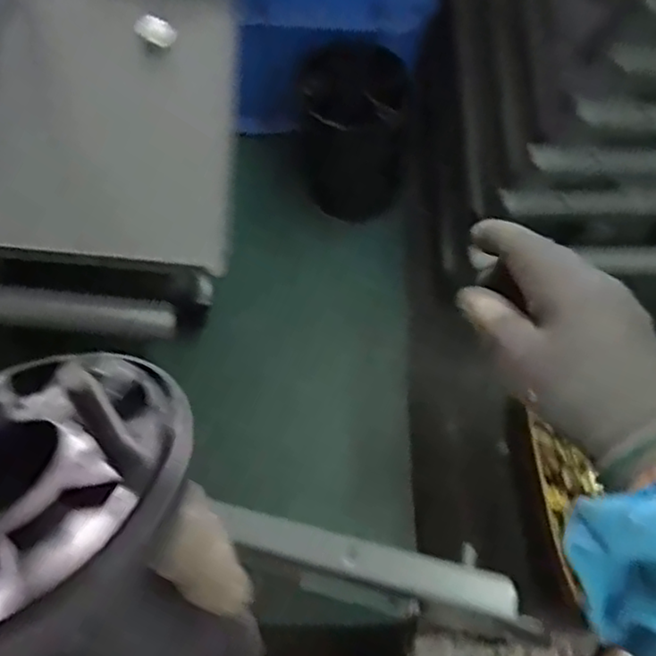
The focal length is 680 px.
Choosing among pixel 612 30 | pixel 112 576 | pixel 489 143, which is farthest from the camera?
pixel 489 143

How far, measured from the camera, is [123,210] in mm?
504

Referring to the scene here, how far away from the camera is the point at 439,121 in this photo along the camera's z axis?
2.135 feet

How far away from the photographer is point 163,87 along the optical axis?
19.38 inches

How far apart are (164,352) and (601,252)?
0.379 m

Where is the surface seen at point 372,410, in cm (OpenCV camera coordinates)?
(3.9, 7.4, 60.9)

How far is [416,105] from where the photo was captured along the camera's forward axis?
0.673 m

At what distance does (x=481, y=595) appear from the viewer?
0.303 meters

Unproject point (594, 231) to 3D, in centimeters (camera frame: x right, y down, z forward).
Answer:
(22.1, -7.9, 56.7)

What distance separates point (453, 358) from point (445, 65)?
0.918 feet

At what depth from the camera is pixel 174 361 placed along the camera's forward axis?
0.588 metres

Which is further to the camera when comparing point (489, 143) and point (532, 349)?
point (489, 143)

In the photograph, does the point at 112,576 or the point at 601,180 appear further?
the point at 601,180

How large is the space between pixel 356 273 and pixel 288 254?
2.86 inches

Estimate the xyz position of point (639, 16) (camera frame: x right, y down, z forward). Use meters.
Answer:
(0.194, -0.194, 0.427)

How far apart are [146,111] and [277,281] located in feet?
0.760

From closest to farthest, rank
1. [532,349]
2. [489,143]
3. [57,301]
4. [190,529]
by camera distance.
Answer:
[190,529]
[532,349]
[57,301]
[489,143]

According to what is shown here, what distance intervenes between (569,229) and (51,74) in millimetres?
413

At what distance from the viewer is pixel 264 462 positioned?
0.606 m

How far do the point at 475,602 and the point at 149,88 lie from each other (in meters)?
0.397

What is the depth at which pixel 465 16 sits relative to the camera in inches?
24.71

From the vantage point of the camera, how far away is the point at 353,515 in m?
0.578
